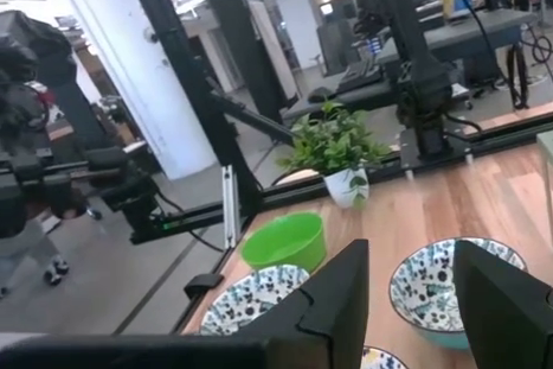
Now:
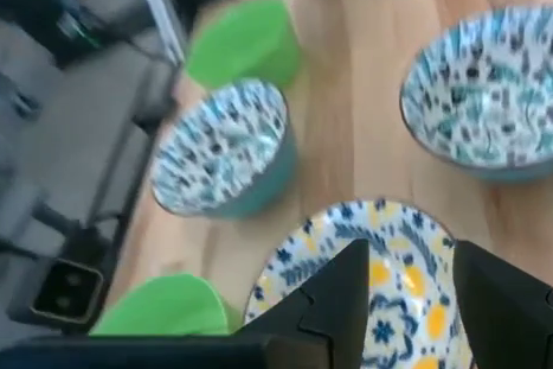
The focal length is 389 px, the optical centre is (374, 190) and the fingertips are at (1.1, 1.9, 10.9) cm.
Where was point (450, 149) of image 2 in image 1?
[422, 324]
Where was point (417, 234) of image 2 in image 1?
out of view
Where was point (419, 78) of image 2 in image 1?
[404, 274]
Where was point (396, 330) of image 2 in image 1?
out of view
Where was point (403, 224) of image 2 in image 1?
[380, 368]
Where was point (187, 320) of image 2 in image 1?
out of view
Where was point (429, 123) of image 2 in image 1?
[408, 305]
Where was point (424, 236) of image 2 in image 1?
out of view
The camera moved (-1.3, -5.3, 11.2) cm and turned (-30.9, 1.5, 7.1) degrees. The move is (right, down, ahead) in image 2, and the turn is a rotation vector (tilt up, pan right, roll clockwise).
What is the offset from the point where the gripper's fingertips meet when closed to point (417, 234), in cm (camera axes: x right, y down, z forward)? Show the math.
Match in image 1: out of view, so can't triangulate
Depth: about 20.0 cm
Right of the camera = (x - centre x) * depth / focal length = (417 - 374) * 20.0 / 389 = 2.2 cm
Down from the camera = (y - centre y) * depth / focal length = (234 - 190) * 20.0 / 389 = 2.3 cm
From the fingertips = (right, down, depth) - fingertips = (2.2, 2.3, 20.0) - (1.1, 1.9, 10.9) = (1.1, 0.4, 9.1) cm
Between the fingers? no
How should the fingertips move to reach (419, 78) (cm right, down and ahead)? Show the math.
Match in image 1: (404, 274)
Lens distortion: small
Without the rotation = (404, 274) rotated by (30.9, -1.5, -7.1) degrees = (391, 55)
Disparity in x = 391 - 419 = -28 px
Pixels from centre = 391 - 374 = 17 px
Depth = (focal length * move right - pixels from centre * move ahead) / disparity = (389 * (-1.3) - 17 * 11.2) / (-28) = (-505.7 - 190.4) / (-28) = -696.1 / (-28) = 24.9 cm
Right of the camera = (x - centre x) * depth / focal length = (419 - 374) * 24.9 / 389 = 2.9 cm
Down from the camera = (y - centre y) * depth / focal length = (78 - 190) * 24.9 / 389 = -7.2 cm
From the fingertips = (right, down, depth) - fingertips = (2.9, -7.2, 24.9) - (1.1, 1.9, 10.9) = (1.8, -9.1, 14.0) cm
Between the fingers? no
